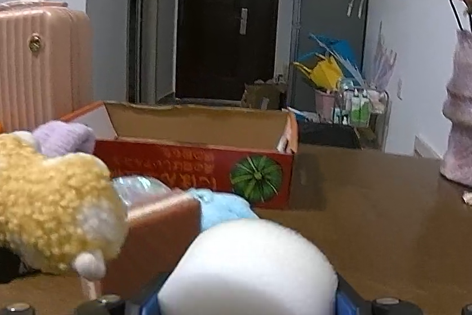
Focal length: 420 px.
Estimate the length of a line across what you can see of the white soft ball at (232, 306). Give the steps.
True span ≈ 4.8 cm
Edges: (160, 304), (333, 309)
Apparent span = √((333 − 160)² + (309 − 304)²) = 173 px
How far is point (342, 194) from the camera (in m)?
0.542
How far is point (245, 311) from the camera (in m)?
0.106
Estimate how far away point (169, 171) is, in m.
0.476
